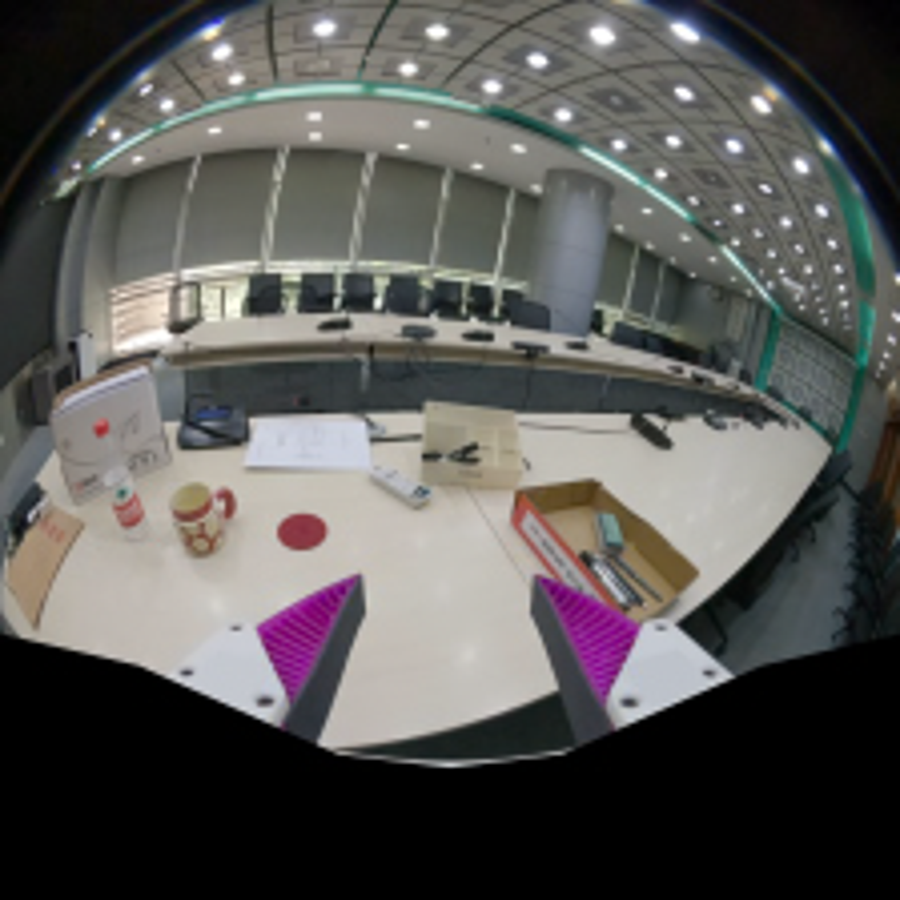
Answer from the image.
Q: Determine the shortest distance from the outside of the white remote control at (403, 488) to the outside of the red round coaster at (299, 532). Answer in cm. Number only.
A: 15.2
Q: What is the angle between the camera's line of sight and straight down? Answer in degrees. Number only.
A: 61
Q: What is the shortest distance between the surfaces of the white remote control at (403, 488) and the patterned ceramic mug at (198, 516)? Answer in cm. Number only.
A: 28.5
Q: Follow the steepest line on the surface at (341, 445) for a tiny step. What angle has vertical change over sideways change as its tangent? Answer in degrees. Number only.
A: 1
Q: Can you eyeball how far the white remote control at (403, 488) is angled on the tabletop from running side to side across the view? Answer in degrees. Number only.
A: 33
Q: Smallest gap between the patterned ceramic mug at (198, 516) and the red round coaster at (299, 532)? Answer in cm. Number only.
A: 8.4
